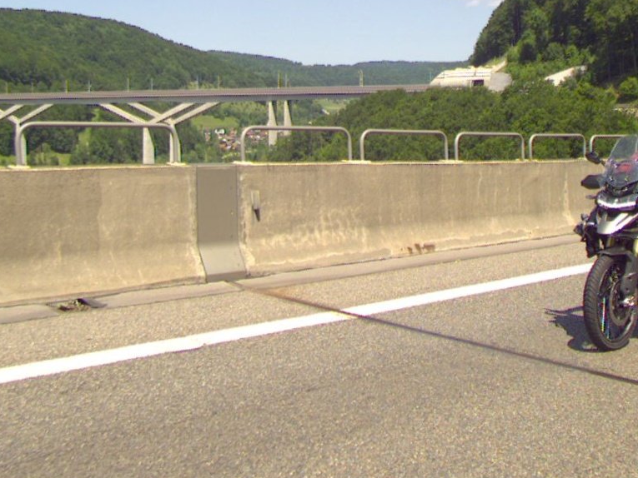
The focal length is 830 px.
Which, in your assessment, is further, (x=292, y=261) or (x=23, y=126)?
(x=292, y=261)

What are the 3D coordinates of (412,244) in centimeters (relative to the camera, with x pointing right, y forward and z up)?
(118, 1059, -6)

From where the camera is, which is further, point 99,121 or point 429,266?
point 429,266

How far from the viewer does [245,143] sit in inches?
357

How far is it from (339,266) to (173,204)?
2.04 meters

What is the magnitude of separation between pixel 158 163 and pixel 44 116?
48.5 inches

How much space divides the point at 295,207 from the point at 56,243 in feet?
9.39

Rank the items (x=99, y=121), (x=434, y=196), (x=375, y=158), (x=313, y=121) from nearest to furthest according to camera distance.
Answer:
(x=99, y=121) < (x=313, y=121) < (x=375, y=158) < (x=434, y=196)

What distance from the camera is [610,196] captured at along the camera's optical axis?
6204 mm

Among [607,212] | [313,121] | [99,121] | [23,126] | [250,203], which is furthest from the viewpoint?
[313,121]

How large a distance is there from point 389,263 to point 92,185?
3605mm

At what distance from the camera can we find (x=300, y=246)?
9.44 metres

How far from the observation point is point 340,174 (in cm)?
990

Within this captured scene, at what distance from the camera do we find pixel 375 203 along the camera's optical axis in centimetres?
1033

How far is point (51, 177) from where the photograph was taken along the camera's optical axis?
7.53 metres

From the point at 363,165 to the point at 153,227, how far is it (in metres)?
2.96

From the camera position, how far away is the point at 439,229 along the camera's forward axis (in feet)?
36.2

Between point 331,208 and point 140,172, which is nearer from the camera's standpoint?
point 140,172

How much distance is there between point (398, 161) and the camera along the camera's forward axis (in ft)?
34.7

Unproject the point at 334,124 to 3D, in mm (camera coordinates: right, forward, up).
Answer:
(194, 9941, 1331)

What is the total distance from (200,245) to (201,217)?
28 centimetres

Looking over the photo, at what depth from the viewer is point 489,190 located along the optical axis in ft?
38.9

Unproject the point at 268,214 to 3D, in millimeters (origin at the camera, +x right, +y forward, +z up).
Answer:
(-562, 9188, 271)
